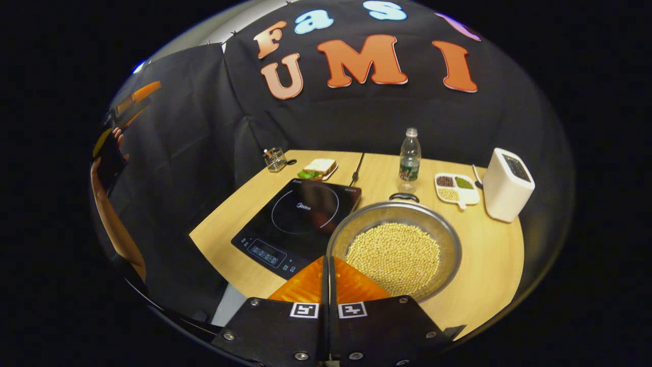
<question>I want to know how far the black induction cooktop is from the camera. Report lengths in centimetres. Just the number. If something is missing from the image, reply "none".</question>
<answer>39.8</answer>
<question>Give the pixel coordinates of the sandwich plate. If something is missing from the image, reply "none".</question>
<answer><318, 168></answer>
